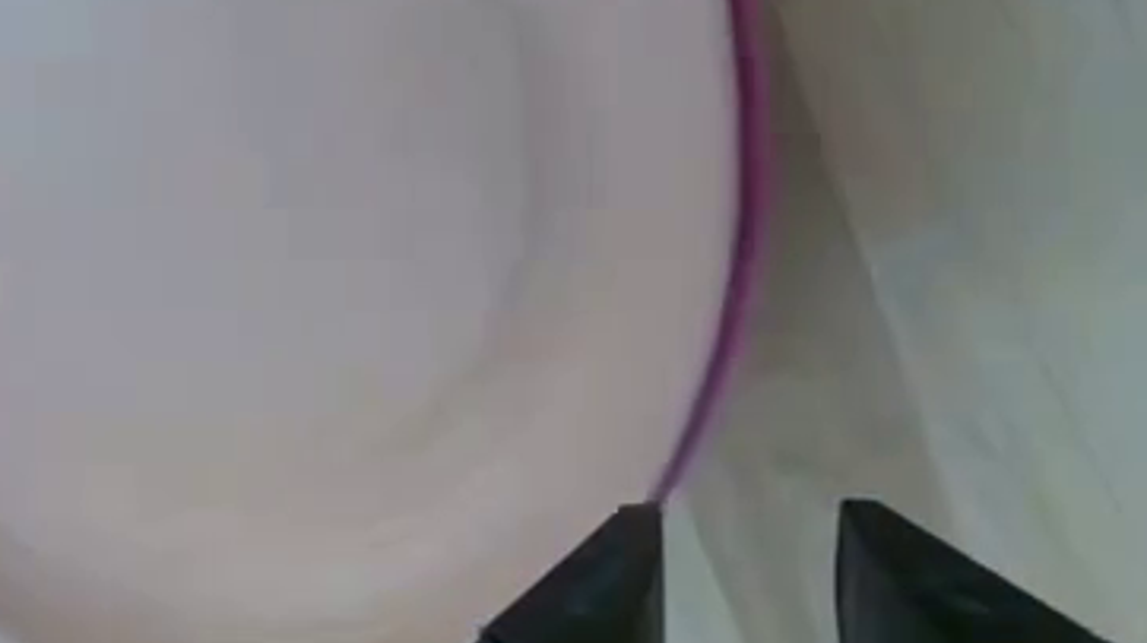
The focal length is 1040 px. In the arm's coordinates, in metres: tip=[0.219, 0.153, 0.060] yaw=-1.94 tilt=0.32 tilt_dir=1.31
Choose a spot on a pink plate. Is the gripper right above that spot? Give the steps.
Pink plate: at (207, 118)
Where the gripper would land: (861, 340)
Error right in the image ≈ -0.104 m
Error up in the image ≈ 0.033 m
Image right, in the arm's axes = (cos(yaw), sin(yaw)) = (cos(-1.94), sin(-1.94)) = (-0.361, -0.933)
Image up, in the arm's axes = (-sin(yaw), cos(yaw)) = (0.933, -0.361)
Move = error right × image right + error up × image up = -0.104 × (-0.361, -0.933) + 0.033 × (0.933, -0.361) = (0.068, 0.085) m
Goal = tip + move = (0.219, 0.153) + (0.068, 0.085) = (0.287, 0.238) m
Length of the move = √(0.068² + 0.085²) = 0.109 m
Lined up (within 0.02 m)? 0.109 ≥ 0.02, so no
